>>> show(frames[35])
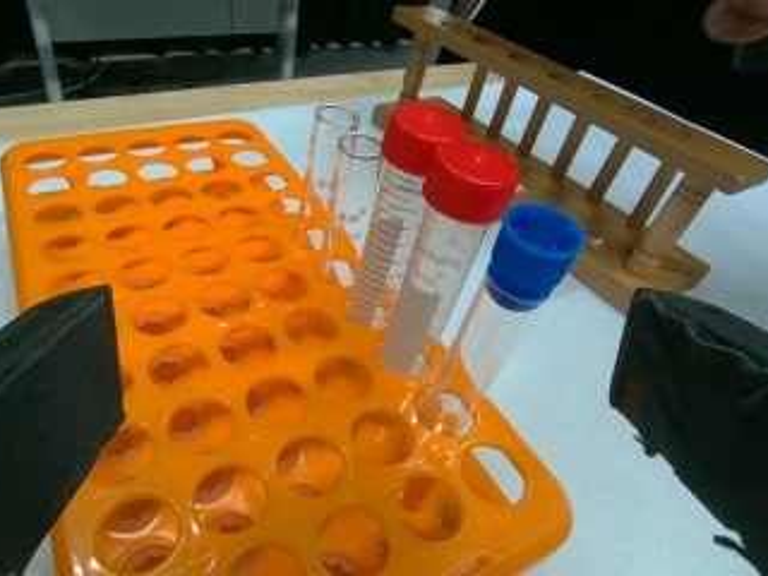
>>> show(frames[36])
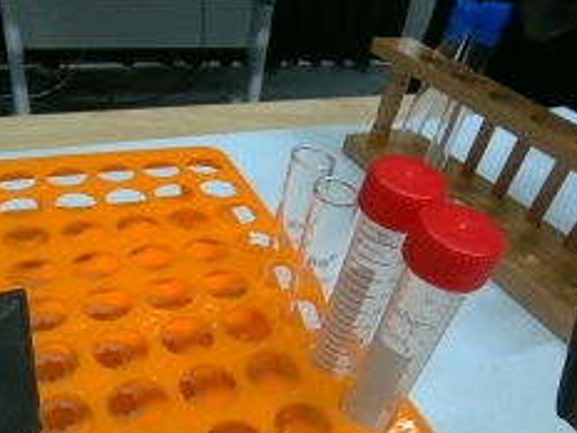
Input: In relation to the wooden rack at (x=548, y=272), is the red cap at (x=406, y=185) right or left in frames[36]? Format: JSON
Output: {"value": "left"}
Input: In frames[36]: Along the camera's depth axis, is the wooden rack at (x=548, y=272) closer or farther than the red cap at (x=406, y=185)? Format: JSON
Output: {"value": "farther"}
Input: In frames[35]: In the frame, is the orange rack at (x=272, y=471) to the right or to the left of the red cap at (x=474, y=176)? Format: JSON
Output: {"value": "left"}
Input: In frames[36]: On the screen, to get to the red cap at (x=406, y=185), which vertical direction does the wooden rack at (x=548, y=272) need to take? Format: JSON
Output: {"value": "up"}
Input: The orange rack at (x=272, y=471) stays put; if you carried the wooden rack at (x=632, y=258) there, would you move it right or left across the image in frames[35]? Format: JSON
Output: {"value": "left"}
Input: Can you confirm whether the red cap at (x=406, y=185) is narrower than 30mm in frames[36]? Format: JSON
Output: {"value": true}
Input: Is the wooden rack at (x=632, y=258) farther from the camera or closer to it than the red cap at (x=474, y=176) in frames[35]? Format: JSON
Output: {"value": "farther"}
